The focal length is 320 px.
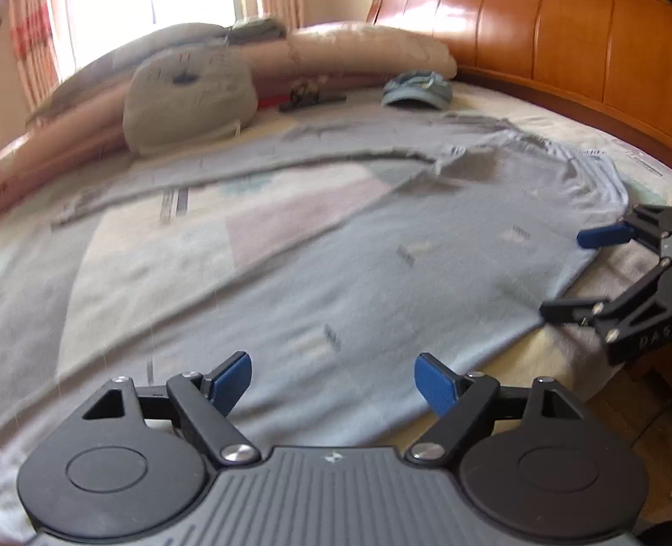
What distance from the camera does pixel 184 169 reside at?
17.81 inches

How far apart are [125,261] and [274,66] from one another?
0.701m

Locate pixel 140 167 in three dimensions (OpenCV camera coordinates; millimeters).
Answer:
(-370, -204, 510)

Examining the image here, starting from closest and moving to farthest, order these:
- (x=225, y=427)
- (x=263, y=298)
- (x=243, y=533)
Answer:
(x=243, y=533), (x=225, y=427), (x=263, y=298)

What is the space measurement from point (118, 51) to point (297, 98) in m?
0.583

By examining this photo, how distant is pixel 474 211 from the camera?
27.8 cm

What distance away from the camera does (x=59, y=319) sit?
21.3 centimetres

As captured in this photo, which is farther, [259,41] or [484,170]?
[259,41]

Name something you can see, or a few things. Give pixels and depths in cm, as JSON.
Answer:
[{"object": "trousers", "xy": [380, 249], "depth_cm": 24.3}]

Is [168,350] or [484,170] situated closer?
[168,350]

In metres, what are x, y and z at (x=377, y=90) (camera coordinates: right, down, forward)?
(0.116, -0.515, 0.808)

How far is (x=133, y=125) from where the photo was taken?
0.523m

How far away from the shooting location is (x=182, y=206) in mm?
349

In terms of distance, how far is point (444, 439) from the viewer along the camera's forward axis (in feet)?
0.213

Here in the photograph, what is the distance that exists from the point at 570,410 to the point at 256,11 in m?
2.729

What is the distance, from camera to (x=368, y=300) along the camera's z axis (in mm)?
206

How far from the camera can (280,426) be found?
147mm

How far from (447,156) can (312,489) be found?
0.398 meters
